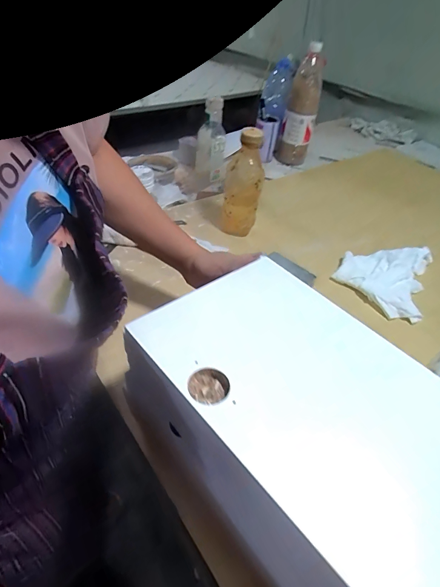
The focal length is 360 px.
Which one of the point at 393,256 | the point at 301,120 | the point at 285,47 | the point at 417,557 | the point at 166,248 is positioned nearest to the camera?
the point at 417,557

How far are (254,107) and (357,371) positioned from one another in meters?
1.78

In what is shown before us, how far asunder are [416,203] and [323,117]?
0.74 meters

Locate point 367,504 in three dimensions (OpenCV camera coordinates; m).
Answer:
(0.158, 0.226, 0.383)

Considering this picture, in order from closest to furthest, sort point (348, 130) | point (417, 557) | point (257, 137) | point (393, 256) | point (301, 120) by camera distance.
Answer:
point (417, 557) < point (257, 137) < point (393, 256) < point (301, 120) < point (348, 130)

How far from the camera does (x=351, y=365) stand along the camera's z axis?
388 millimetres

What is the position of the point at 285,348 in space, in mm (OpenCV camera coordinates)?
(80, 67, 438)

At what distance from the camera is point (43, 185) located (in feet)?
0.88

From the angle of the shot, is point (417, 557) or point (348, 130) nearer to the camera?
point (417, 557)

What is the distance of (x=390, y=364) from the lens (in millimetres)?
354

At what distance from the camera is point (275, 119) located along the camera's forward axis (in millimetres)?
1064

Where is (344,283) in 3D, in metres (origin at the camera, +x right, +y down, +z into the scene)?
(0.235, -0.019, 0.675)

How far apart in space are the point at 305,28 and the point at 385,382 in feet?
5.65

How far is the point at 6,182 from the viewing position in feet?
0.78

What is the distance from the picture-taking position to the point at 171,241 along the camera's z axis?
484 mm

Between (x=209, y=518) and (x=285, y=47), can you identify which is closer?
(x=209, y=518)

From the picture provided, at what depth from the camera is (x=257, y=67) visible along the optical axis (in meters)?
1.76

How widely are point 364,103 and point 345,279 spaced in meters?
1.12

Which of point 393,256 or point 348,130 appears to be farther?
point 348,130

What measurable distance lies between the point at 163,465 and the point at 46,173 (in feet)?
1.05

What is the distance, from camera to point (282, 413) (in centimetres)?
44.0

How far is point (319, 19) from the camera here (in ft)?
4.93

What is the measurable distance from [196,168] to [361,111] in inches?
33.85
